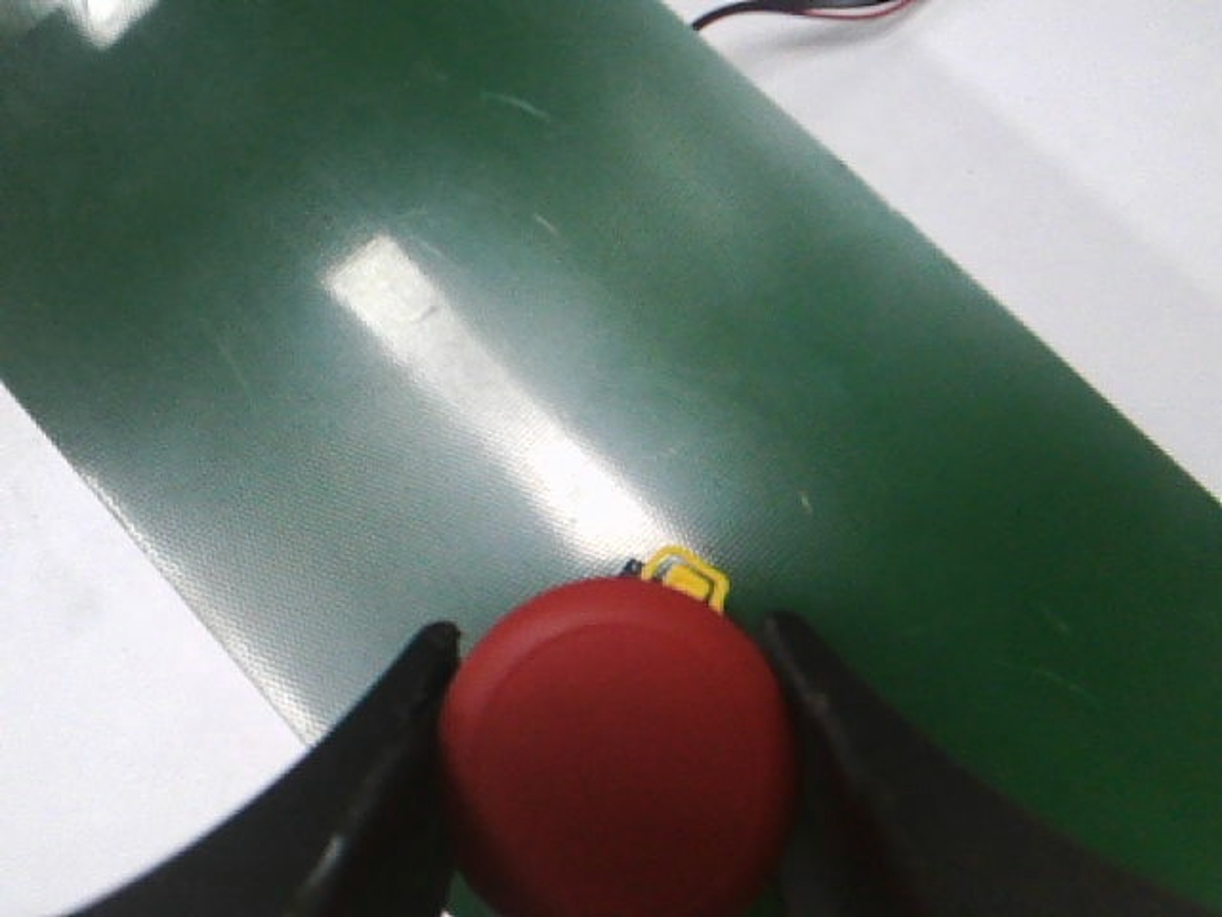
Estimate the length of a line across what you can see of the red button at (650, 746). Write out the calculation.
Real size ≈ 3.2 cm
Edge pixels: (442, 746), (793, 746)
Size in pixels = 793 − 442 = 351 px
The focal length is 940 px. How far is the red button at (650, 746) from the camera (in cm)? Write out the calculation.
Depth = focal length × real size ÷ size in pixels = 940 × 3.2 ÷ 351 = 8.6 cm
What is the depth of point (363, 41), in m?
0.196
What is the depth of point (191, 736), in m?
0.243
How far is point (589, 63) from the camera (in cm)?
19.1
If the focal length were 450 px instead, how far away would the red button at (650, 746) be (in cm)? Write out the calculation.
Depth = focal length × real size ÷ size in pixels = 450 × 3.2 ÷ 351 = 4.1 cm
